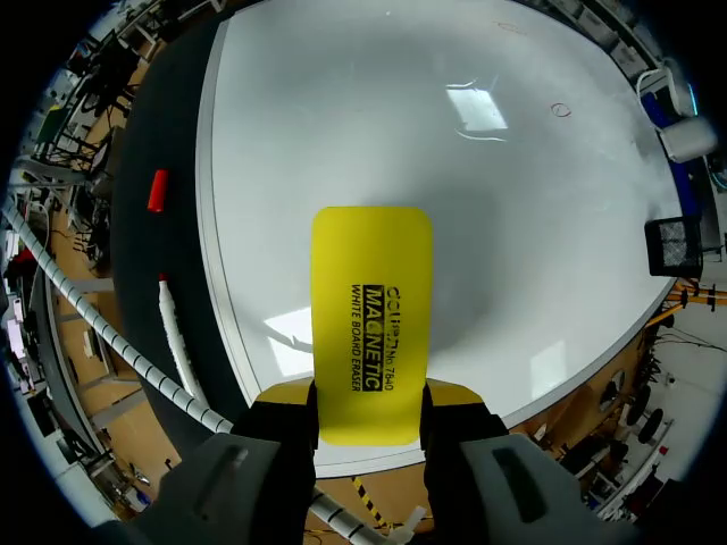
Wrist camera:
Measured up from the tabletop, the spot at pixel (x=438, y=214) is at 0.0 cm.
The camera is 14.7 cm above the tabletop.
